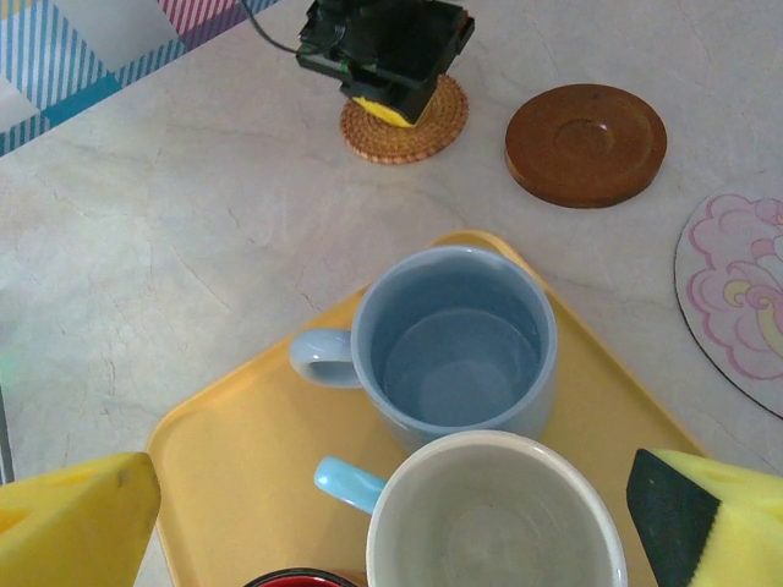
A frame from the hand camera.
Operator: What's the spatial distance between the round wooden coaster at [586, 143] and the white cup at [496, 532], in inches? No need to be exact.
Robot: Roughly 10 in
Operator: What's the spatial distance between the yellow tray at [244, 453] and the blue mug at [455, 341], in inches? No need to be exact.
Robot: Roughly 6 in
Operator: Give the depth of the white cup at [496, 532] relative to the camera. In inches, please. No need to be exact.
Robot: Roughly 10 in
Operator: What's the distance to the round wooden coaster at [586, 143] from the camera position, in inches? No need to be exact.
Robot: Roughly 14 in
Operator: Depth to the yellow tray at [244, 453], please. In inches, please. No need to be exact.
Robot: Roughly 12 in
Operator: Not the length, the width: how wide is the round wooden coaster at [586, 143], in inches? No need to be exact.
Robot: Roughly 4 in
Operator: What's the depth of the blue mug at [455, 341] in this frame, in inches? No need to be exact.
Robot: Roughly 12 in
